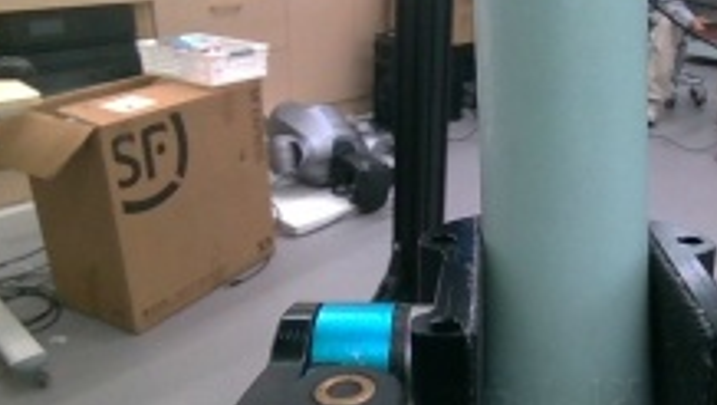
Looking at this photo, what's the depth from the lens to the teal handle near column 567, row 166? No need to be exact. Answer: 0.08 metres
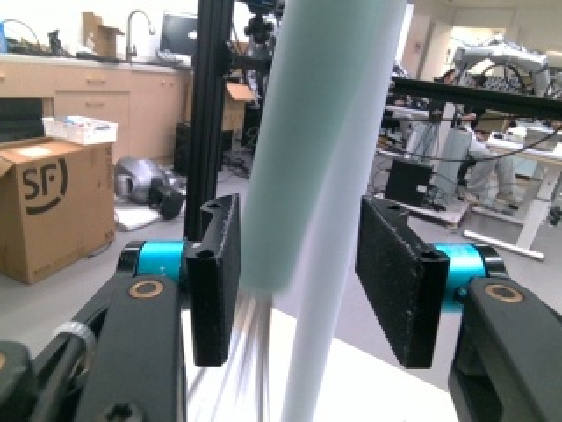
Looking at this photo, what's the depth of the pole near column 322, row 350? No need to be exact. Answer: 0.18 metres
